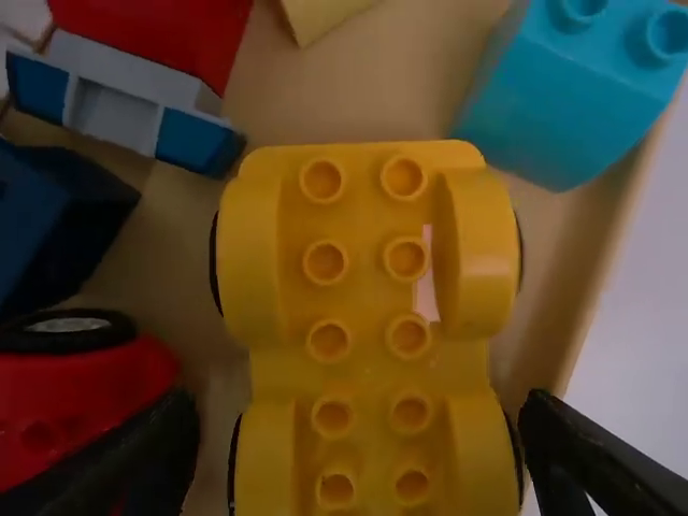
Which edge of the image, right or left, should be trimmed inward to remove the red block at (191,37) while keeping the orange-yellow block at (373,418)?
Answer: left
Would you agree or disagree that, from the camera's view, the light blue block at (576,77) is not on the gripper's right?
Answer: disagree
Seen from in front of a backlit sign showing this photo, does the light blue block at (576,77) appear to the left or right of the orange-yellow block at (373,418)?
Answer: right
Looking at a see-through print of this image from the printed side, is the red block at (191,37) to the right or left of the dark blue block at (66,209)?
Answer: right
